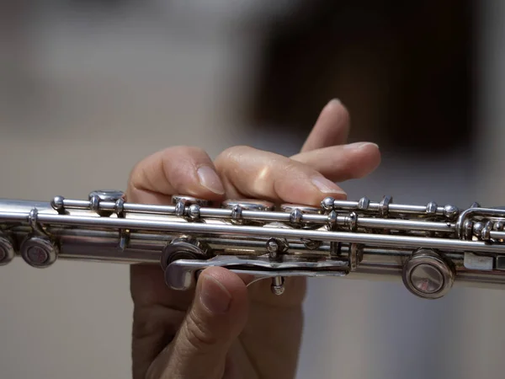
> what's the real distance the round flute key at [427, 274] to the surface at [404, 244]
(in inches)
0.5
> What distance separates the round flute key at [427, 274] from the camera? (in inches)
11.9
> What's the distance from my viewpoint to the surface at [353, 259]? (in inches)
12.3
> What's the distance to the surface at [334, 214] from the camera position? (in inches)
12.3
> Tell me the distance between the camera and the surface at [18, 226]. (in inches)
13.5
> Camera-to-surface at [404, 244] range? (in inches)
12.0
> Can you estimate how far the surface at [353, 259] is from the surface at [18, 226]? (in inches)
5.0
